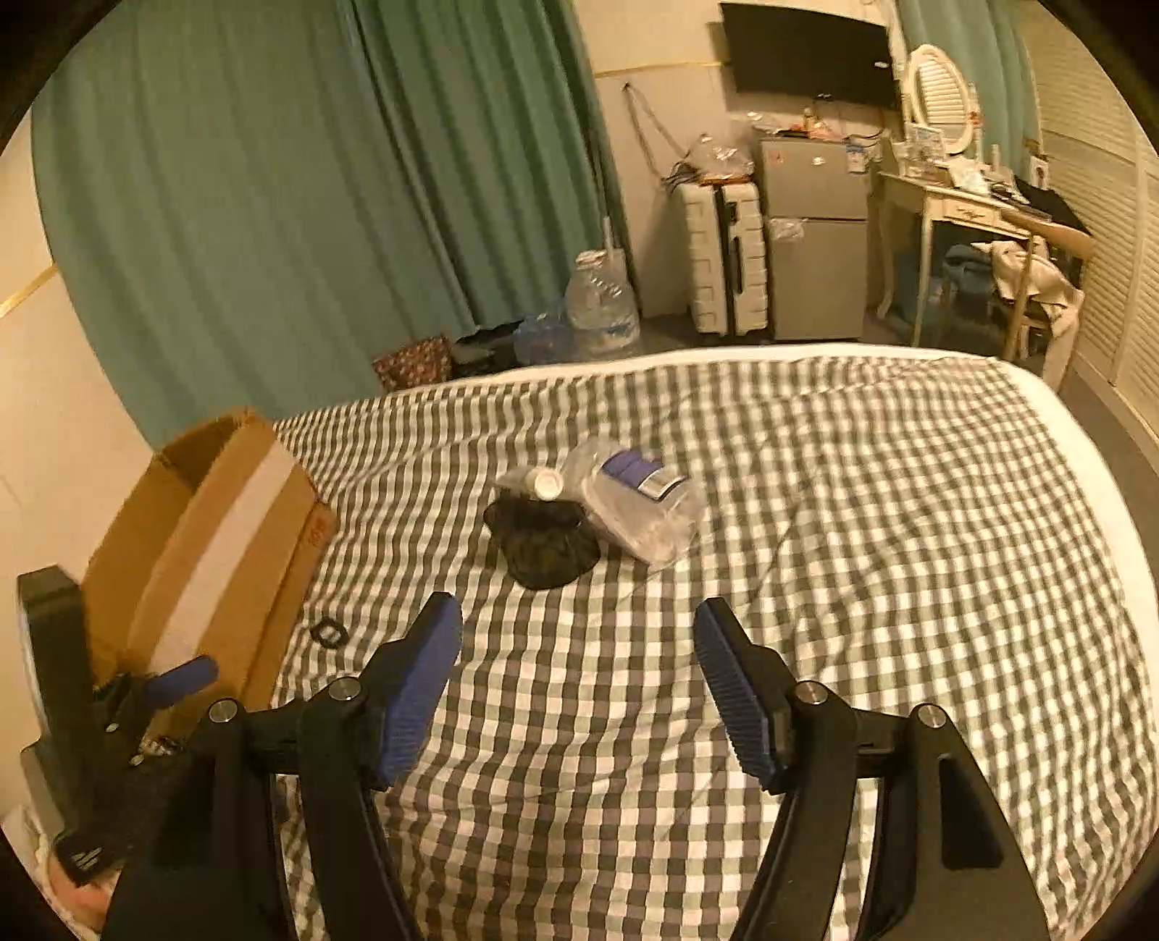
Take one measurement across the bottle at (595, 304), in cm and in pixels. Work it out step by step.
Real size ≈ 23.7 cm
Edge pixels: (566, 311), (634, 296)
Apparent size = √((634 − 566)² + (311 − 296)²) = 70 px
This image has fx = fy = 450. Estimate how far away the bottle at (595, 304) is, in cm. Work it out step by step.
Depth = focal length × real size ÷ apparent size = 450 × 23.7 ÷ 70 = 152.4 cm
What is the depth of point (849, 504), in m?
0.273
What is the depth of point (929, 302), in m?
1.182
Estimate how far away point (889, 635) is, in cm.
20.7
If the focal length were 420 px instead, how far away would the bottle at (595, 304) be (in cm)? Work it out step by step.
Depth = focal length × real size ÷ apparent size = 420 × 23.7 ÷ 70 = 142.2 cm
